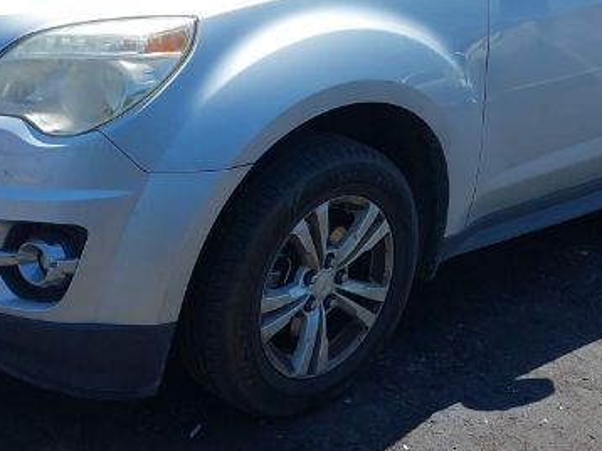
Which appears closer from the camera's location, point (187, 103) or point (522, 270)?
point (187, 103)

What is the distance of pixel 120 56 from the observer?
2.92 m

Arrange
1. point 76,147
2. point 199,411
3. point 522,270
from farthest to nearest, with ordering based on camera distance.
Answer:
point 522,270 → point 199,411 → point 76,147

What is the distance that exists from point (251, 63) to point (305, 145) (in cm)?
32

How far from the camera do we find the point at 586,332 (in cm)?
425

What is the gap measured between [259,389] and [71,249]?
70 centimetres

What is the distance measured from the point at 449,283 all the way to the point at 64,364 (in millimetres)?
1931

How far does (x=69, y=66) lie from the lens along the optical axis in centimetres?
291

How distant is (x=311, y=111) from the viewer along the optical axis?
315 cm

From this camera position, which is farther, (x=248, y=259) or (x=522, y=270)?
(x=522, y=270)

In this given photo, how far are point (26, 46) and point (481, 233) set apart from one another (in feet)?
5.66

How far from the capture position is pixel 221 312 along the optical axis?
311 cm

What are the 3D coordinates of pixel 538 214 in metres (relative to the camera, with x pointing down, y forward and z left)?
(-0.04, 4.22, -0.83)

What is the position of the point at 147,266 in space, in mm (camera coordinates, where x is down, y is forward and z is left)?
(98, 2946, 373)

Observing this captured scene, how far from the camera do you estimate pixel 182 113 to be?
2.92 m

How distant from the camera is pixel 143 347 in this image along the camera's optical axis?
3.04 meters

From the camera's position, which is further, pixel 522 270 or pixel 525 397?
pixel 522 270

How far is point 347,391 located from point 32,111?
1356 millimetres

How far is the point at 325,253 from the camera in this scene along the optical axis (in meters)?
3.37

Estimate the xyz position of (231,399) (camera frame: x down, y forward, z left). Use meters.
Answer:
(0.47, 3.32, 0.19)

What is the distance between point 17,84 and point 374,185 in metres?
1.04

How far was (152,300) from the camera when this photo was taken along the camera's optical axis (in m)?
2.99

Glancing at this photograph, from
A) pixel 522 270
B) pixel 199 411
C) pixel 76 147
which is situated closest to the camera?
pixel 76 147
